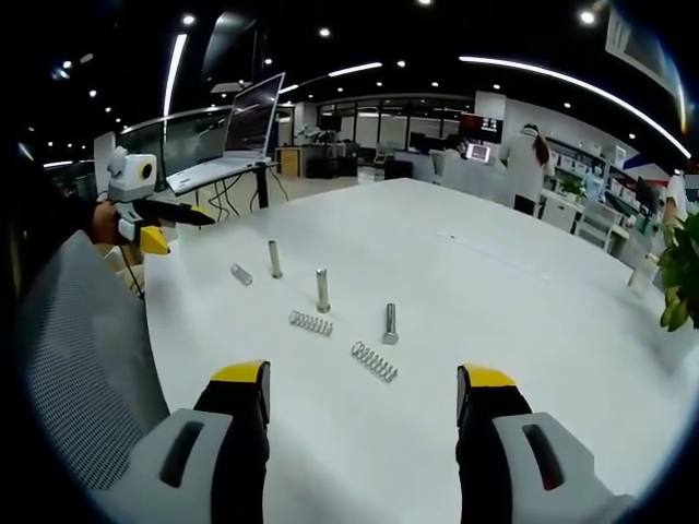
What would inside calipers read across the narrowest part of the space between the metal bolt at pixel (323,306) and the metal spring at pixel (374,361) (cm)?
6 cm
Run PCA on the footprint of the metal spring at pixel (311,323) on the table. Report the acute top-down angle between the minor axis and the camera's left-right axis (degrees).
74°
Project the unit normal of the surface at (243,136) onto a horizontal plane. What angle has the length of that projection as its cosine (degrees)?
13°
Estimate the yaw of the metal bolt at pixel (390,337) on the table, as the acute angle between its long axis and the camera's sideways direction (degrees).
87°
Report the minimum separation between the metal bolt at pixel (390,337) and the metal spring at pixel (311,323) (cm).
6 cm
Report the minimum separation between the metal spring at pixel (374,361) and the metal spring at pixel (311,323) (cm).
3 cm
